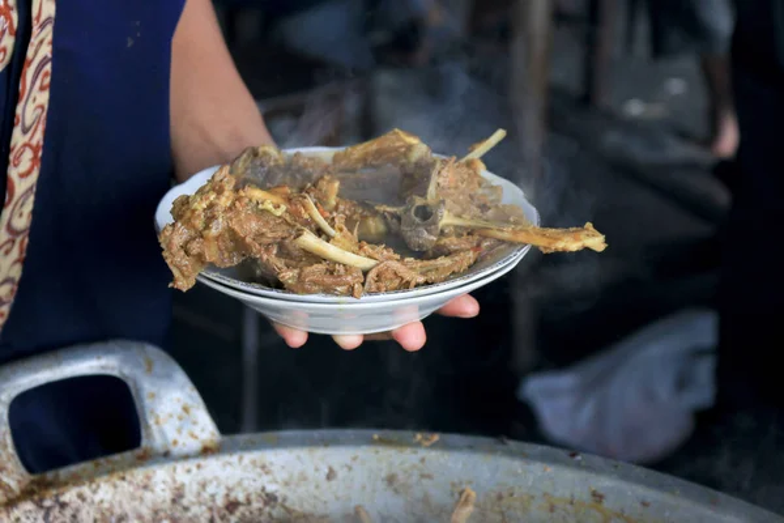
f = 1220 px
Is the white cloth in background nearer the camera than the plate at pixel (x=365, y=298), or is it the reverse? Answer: I'd say the plate.
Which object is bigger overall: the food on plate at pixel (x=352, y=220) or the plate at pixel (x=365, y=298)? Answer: That would be the food on plate.
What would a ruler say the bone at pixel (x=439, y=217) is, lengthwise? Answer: Around 5.4 inches, longest side.
